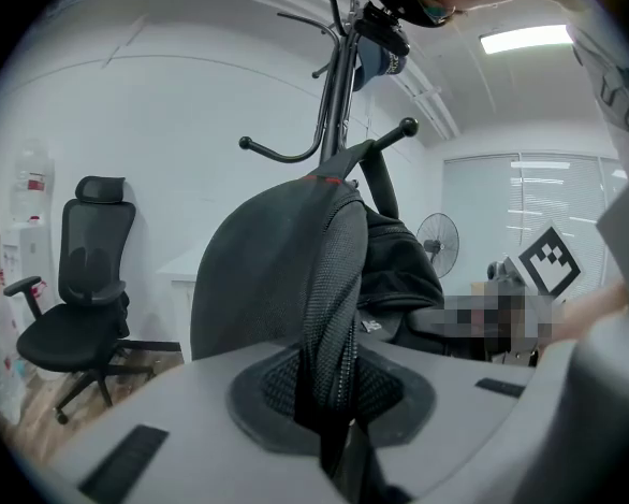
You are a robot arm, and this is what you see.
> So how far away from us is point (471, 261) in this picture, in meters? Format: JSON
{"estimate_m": 1.508}
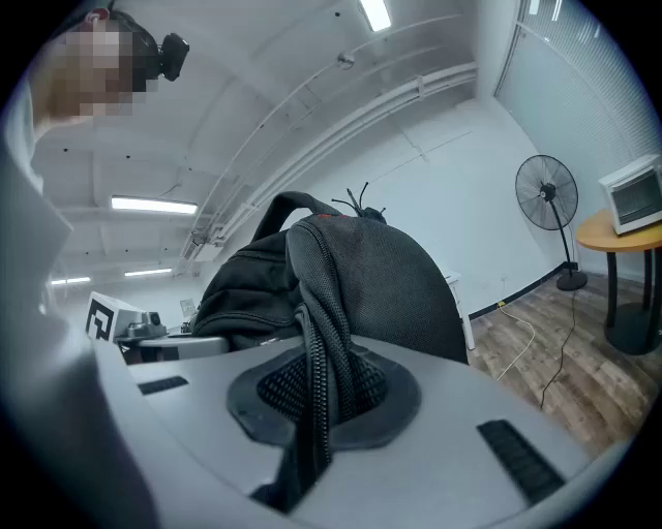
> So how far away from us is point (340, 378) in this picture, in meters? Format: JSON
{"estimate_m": 0.082}
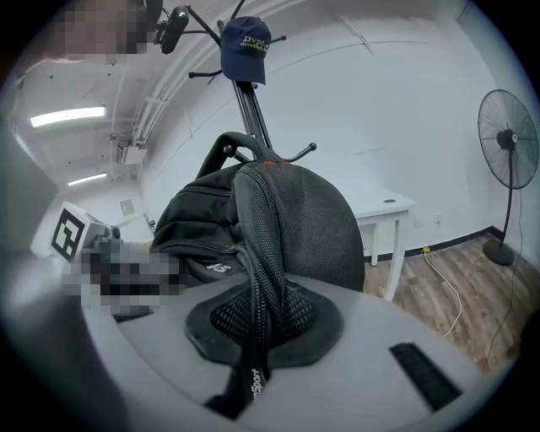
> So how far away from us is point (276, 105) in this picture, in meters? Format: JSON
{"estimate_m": 1.032}
